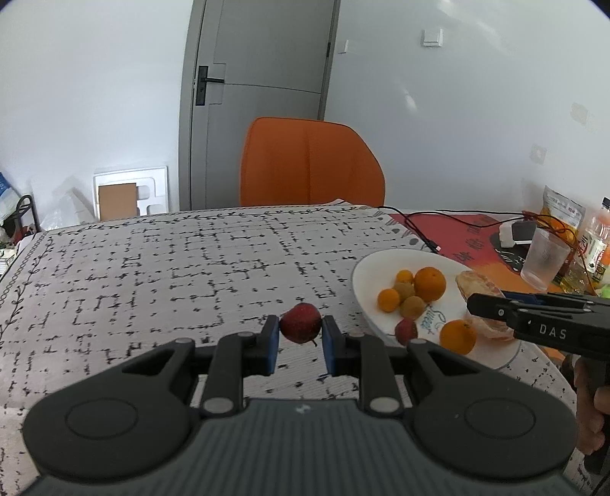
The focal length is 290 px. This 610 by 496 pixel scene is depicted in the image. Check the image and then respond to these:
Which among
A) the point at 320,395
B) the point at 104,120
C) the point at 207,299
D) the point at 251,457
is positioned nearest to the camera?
the point at 251,457

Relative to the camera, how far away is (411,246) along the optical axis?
1.490 feet

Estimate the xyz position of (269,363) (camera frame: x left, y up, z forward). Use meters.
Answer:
(0.012, -0.038, 0.095)

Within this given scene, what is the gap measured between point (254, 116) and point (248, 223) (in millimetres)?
1324

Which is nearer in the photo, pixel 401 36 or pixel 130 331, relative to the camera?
pixel 130 331

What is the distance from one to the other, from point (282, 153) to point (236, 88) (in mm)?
986

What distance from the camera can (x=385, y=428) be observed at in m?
0.051

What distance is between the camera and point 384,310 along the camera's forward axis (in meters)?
0.293

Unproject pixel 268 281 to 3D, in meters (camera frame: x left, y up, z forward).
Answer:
(0.038, -0.030, 0.321)

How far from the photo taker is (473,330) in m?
0.237

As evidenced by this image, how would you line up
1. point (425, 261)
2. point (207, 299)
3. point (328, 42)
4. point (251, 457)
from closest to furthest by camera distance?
point (251, 457)
point (207, 299)
point (425, 261)
point (328, 42)

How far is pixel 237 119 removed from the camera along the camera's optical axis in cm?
149.0

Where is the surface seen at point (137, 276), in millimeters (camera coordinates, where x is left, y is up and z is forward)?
(196, -25, 295)

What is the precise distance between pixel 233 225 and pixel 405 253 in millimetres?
263

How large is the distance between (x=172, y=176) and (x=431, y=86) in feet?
4.686

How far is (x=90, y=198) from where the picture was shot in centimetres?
131.9

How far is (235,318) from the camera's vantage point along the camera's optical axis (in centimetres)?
26.5

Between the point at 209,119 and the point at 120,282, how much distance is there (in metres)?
1.428

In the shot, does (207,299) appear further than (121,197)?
No

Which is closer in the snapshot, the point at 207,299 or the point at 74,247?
the point at 207,299

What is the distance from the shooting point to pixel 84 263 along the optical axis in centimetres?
29.5

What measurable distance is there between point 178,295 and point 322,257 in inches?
7.64

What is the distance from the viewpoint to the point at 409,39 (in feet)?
3.010
